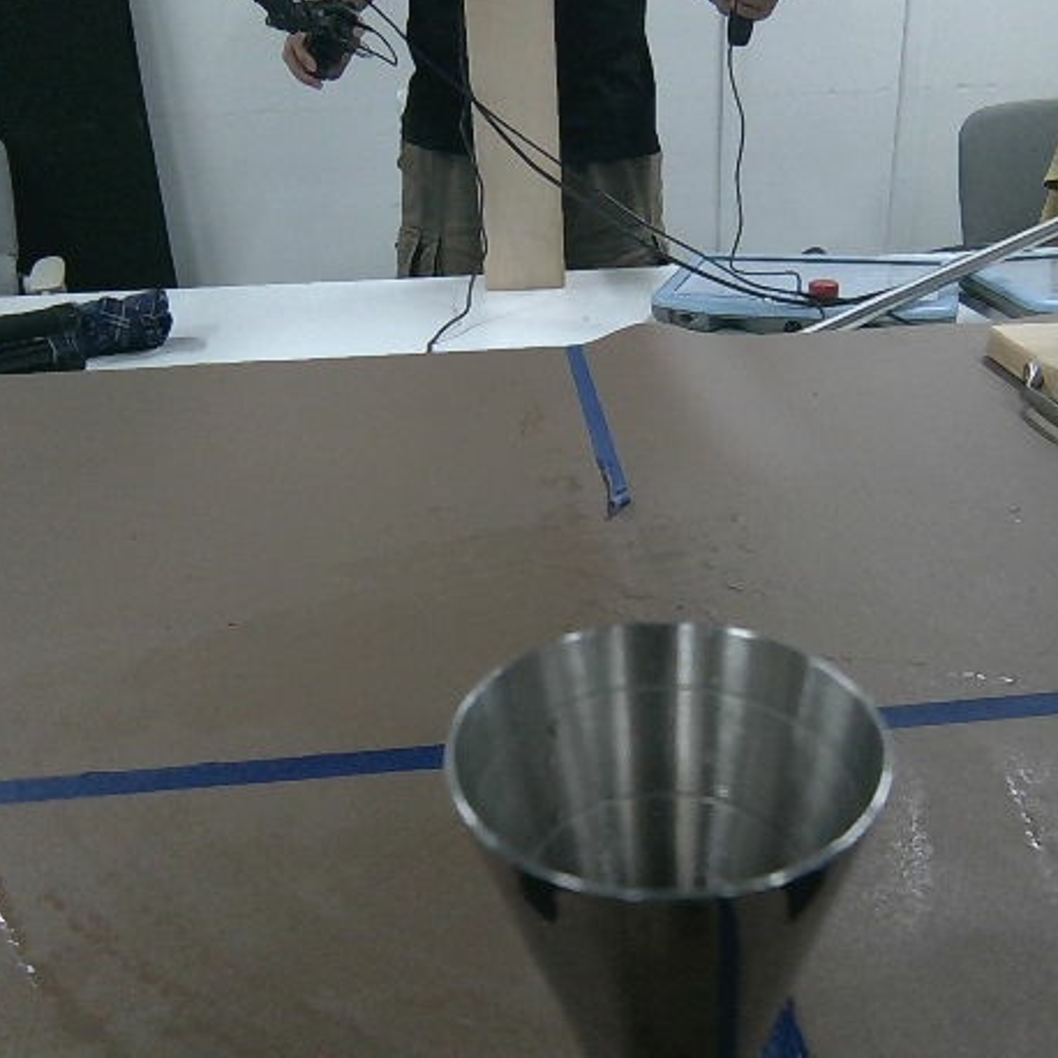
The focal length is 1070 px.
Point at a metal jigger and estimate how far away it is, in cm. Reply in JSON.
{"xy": [668, 786], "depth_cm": 16.5}
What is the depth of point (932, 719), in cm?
30.9
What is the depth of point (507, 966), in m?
0.23
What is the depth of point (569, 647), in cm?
16.1
